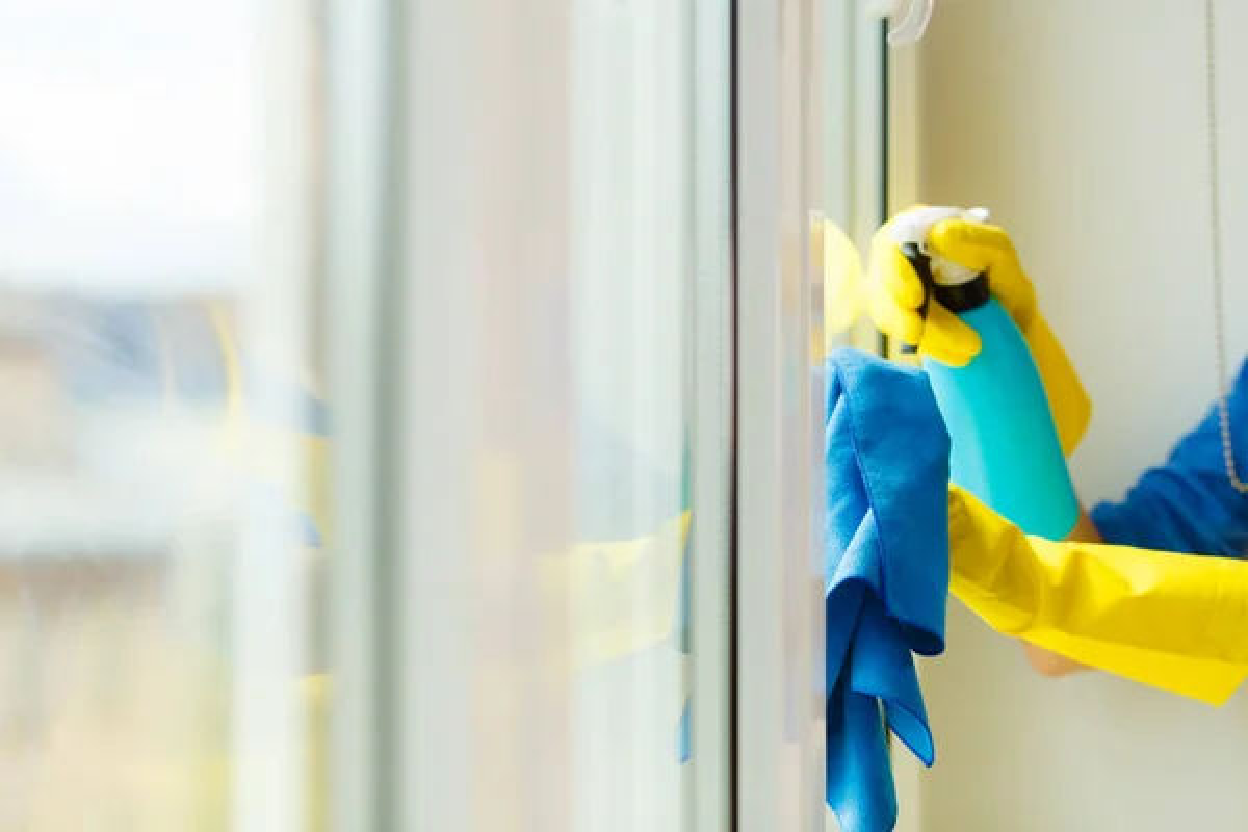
Estimate how far from the lens the yellow rubber glove at <962, 338> is. Roughly is fine. Reply in plain English. The camera is 1.11 meters from the yellow rubber glove at <962, 338>.
I'm wondering whether the blue spray bottle at <993, 396> is less wide than 0.2 meters. yes
What's the depth of the blue spray bottle at <993, 396> in this frame? Roughly is fine. Reply in plain English. 1.16 meters from the camera.
Determine the distance from the yellow rubber glove at <962, 338> to the spray bottle trigger at <924, 279>. Roughly is fine. Reply in plain English. They're about 0.05 meters apart.
